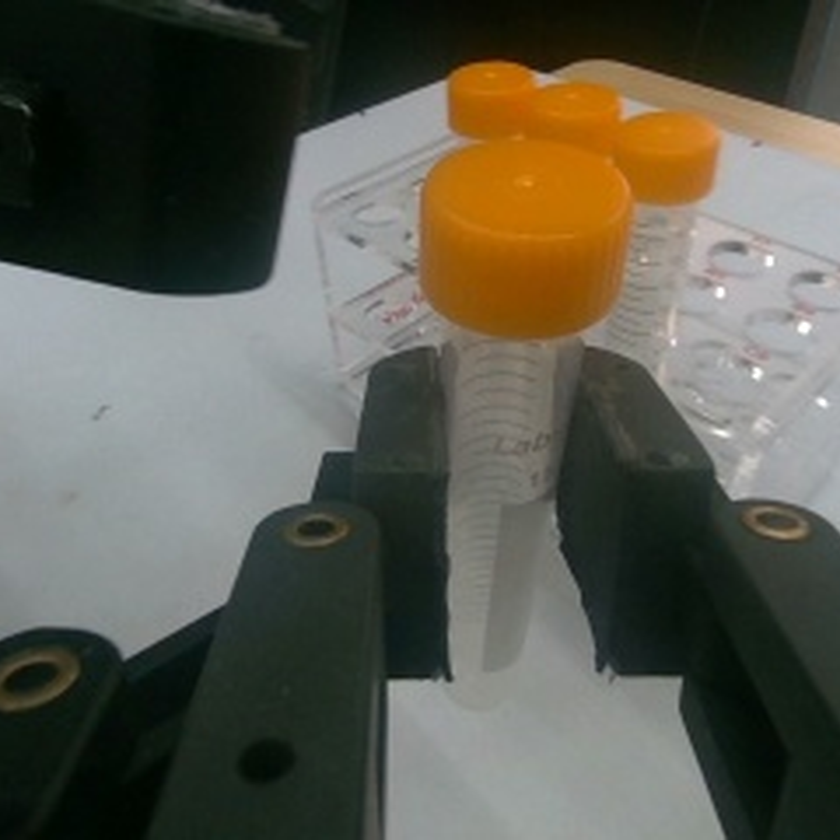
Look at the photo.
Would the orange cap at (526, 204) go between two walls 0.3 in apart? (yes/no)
No
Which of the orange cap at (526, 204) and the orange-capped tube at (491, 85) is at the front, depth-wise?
The orange cap
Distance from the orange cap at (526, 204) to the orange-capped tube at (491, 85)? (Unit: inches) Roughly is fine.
5 in
